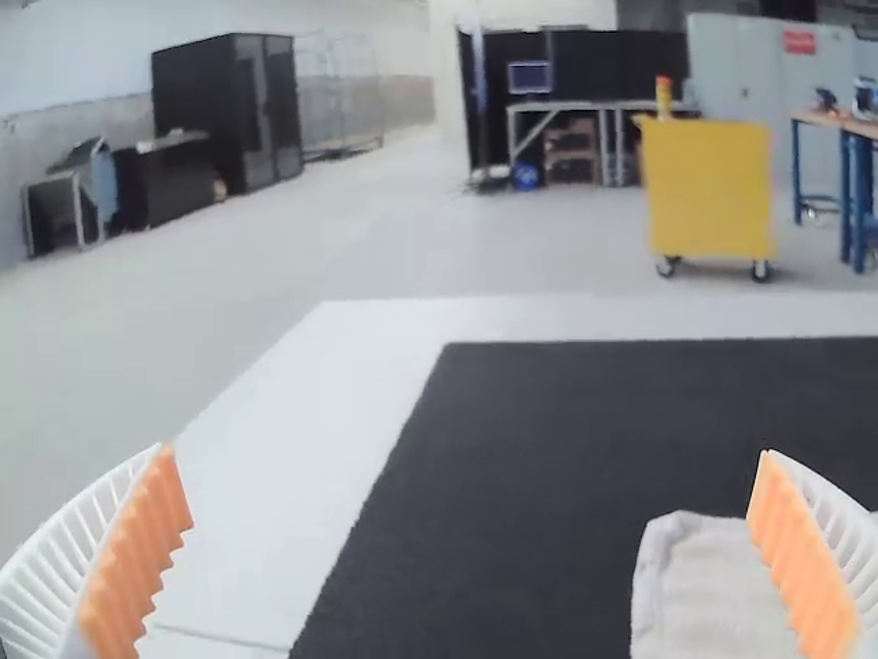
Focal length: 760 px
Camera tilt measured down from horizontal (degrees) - 19°
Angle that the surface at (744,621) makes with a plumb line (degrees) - 88°
